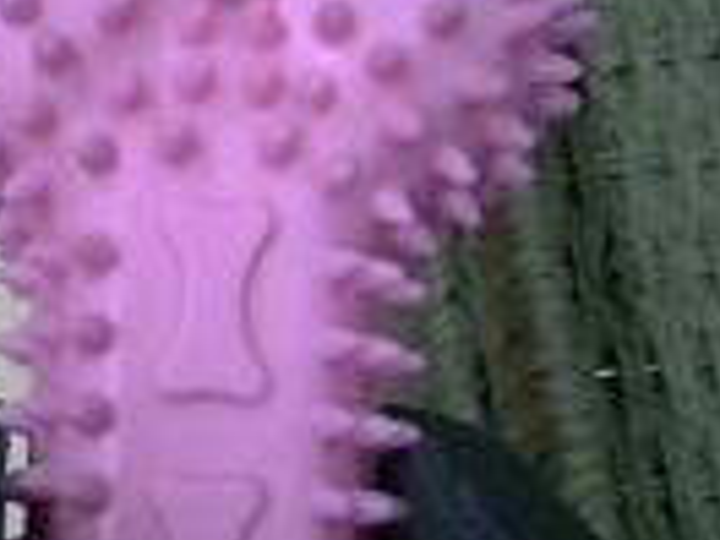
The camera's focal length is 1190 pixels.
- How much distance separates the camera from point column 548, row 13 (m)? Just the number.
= 0.082
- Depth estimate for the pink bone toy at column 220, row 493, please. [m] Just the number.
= 0.071
